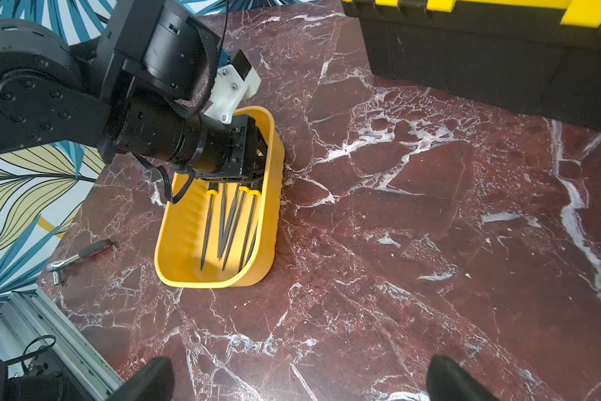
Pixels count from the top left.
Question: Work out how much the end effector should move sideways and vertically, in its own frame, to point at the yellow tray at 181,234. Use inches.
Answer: It's 7.0 in to the left and 4.5 in down in the gripper's frame.

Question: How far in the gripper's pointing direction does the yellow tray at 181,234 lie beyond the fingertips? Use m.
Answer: About 0.287 m, forward only.

